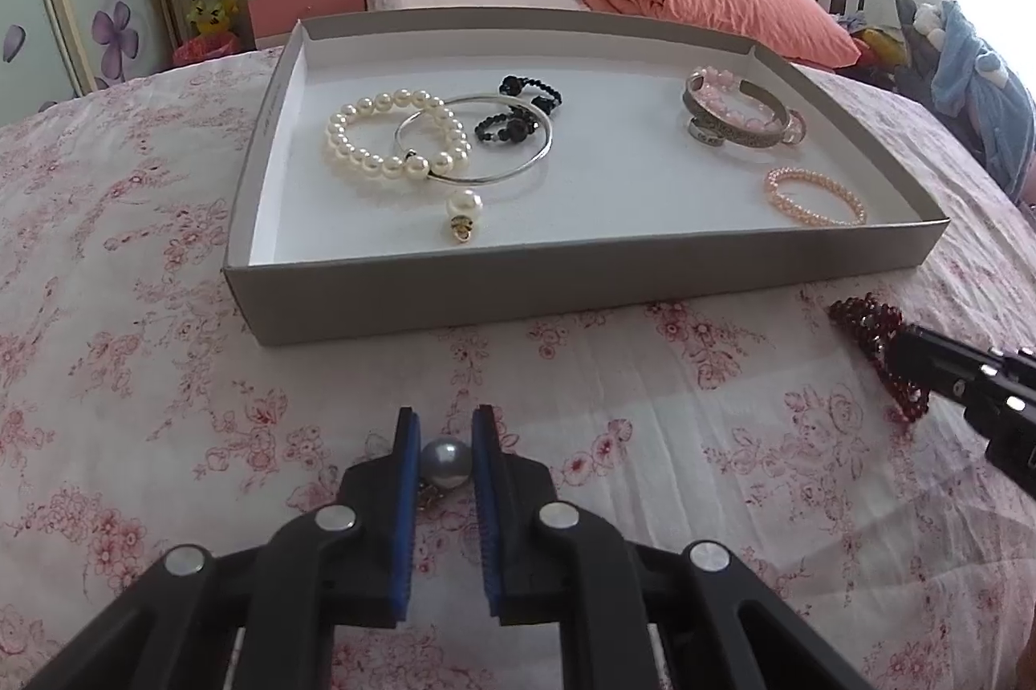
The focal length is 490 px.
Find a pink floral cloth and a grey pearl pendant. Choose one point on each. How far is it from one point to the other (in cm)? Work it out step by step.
Pink floral cloth: at (44, 396), depth ≈ 13.0 cm
Grey pearl pendant: at (445, 458), depth ≈ 11.8 cm
Offset across the image ≈ 14.2 cm
Depth offset = 13.0 − 11.8 = 1.2 cm
Distance = √(offset across the image² + depth offset²) = √(14.2² + 1.2²) = 14.3 cm
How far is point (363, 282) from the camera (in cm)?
12.8
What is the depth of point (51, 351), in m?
0.142
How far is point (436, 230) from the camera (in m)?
0.178
